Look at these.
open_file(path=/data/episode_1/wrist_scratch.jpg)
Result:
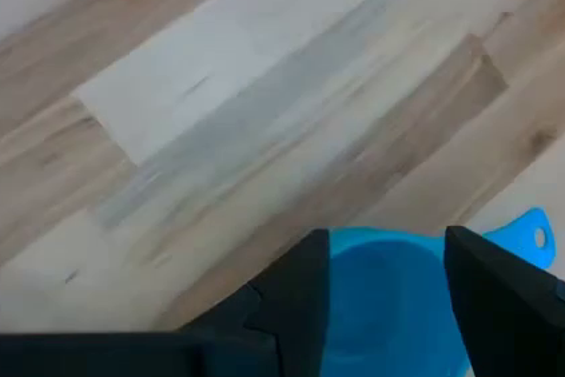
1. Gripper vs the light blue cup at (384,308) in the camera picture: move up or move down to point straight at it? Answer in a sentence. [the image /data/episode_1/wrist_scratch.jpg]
Seen from the hand camera, aiming at the light blue cup at (384,308) calls for a shift down.
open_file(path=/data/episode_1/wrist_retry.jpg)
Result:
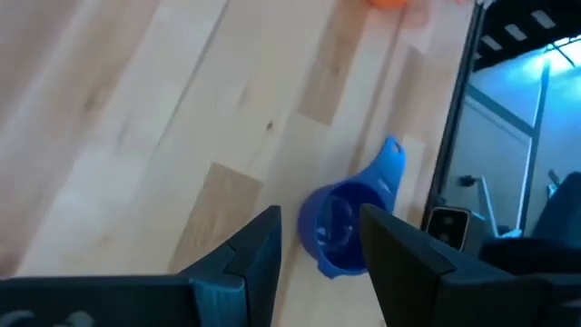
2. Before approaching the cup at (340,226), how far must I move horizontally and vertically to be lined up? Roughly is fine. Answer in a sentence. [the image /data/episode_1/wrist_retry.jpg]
To point right at the cup at (340,226), I need to shift 3 cm right and 9 cm down.
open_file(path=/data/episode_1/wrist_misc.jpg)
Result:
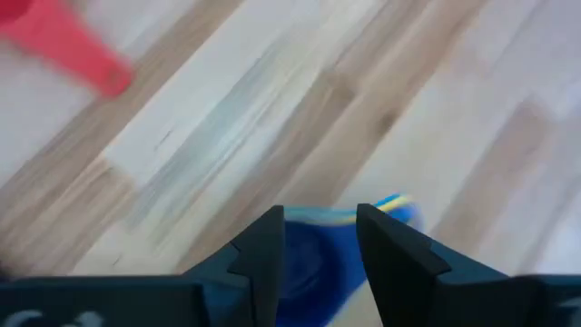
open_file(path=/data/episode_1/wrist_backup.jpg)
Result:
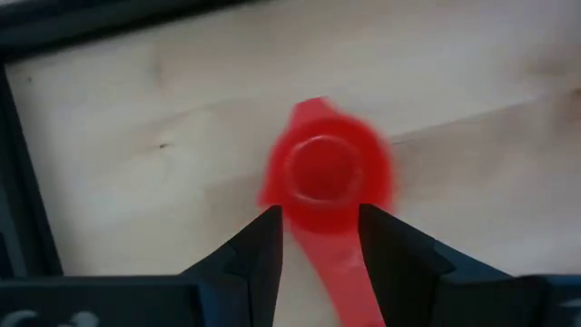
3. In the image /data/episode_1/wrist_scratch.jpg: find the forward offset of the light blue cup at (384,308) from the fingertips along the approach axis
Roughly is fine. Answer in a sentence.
Depth-wise, along the approach, the light blue cup at (384,308) lies in front of the fingers by 8 cm.
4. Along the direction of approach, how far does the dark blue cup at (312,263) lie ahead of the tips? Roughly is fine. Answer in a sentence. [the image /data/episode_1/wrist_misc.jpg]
Counting only the direction the gripper points, the dark blue cup at (312,263) is ahead of the jaw tips by 11 cm.
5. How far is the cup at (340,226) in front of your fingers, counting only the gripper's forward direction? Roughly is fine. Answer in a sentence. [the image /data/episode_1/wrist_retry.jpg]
Looking down the gripper's axis, the fingertips are behind the cup at (340,226) by 14 cm.
